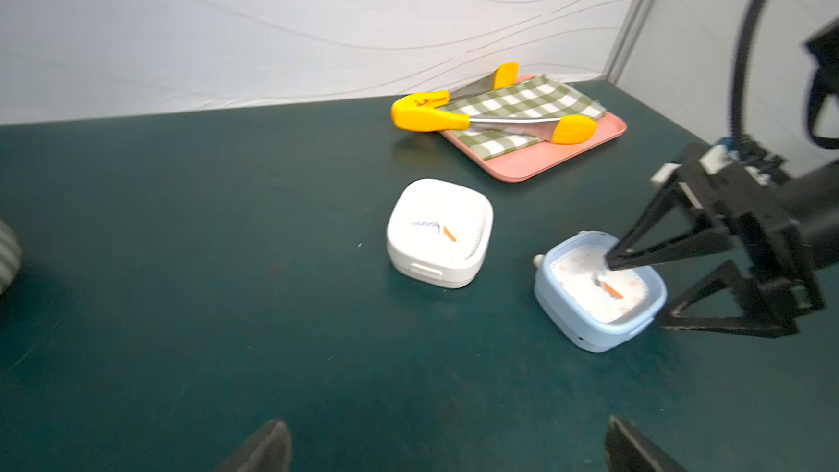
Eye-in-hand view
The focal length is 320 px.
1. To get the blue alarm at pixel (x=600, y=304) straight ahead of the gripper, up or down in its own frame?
down
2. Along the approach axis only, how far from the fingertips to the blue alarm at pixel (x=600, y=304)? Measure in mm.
159
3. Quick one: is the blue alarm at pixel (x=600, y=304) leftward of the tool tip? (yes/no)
no
